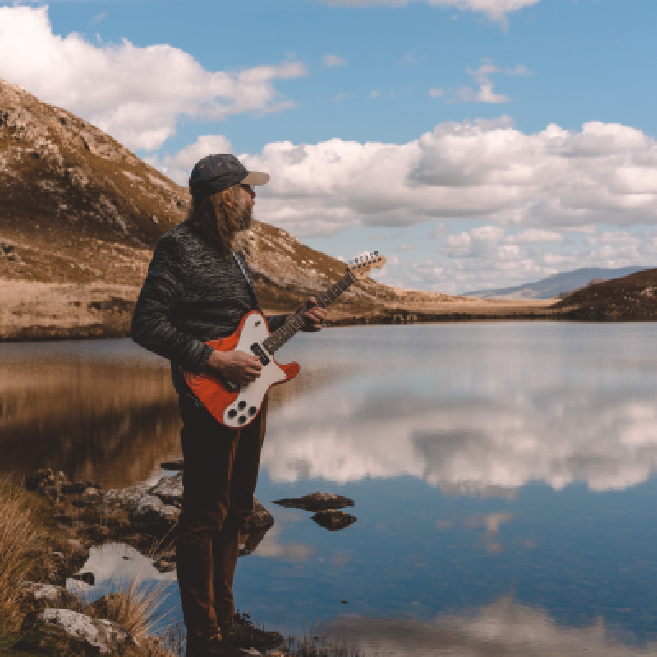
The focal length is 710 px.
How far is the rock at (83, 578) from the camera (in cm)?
896.1
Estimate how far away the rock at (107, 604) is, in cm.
652.7
